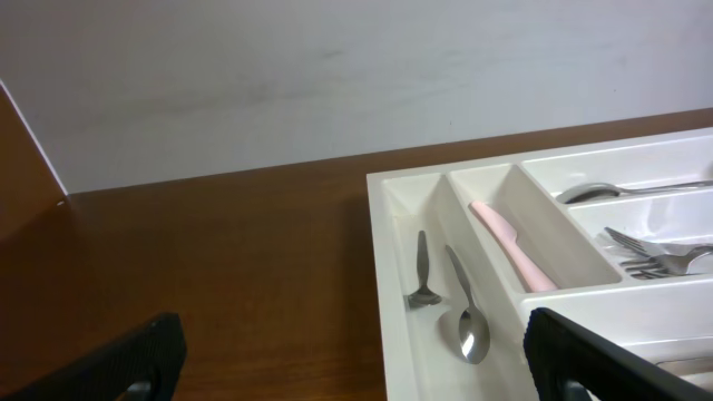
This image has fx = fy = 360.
Would the white plastic cutlery tray near (650,313) remain out ahead of the end effector after it moves 0.2 m forward? Write 1 for yes and 0 for no.
=> 0
If you want to line up with the pink utensil near (538,282), is it a left or a right move?
=> Going by the photo, right.
need to line the fingers up with the white plastic cutlery tray near (650,313), which way, left or right?
=> Right, that's it.
